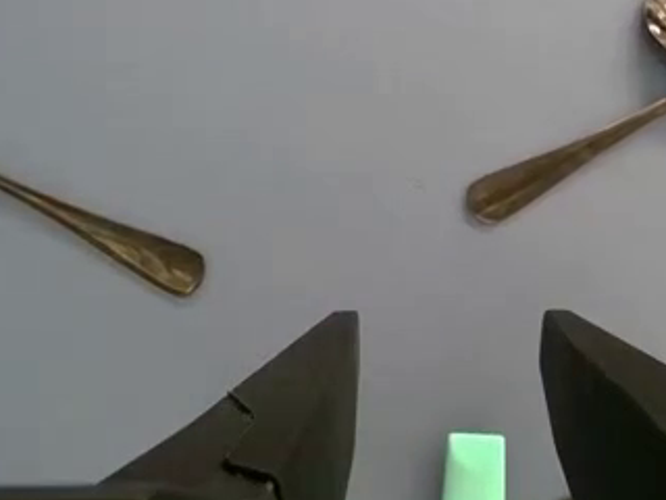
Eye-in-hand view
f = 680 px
1. Describe the move, relative to the hand, that would put the fingertips at the teal-handled spoon. Reply in plain English.
0.4 inches right, 3.8 inches down and 2.9 inches forward from the fingertips.
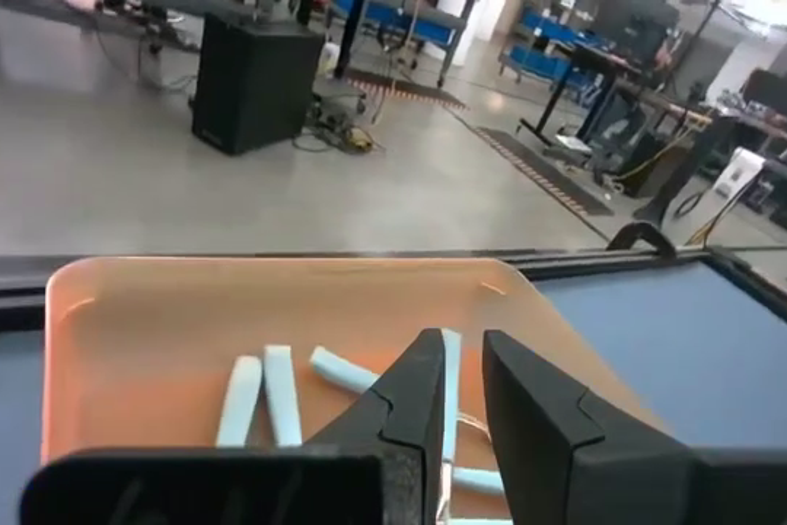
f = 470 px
2. Describe the move, relative to the hand, that would put the fingertips at the silver spoons @ <283, 394>. Reply in plain English.
3.2 inches left, 3.4 inches down and 4.2 inches forward from the fingertips.
